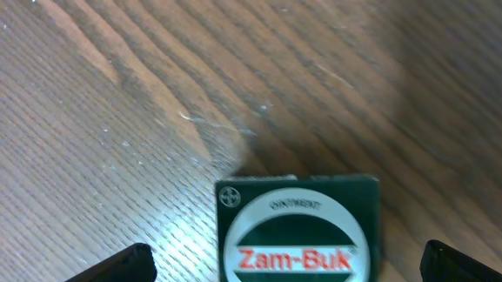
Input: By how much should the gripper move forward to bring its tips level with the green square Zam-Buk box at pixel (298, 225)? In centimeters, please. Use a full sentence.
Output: Measured along the approach axis, the fingertips are short of the green square Zam-Buk box at pixel (298, 225) by 1.6cm.
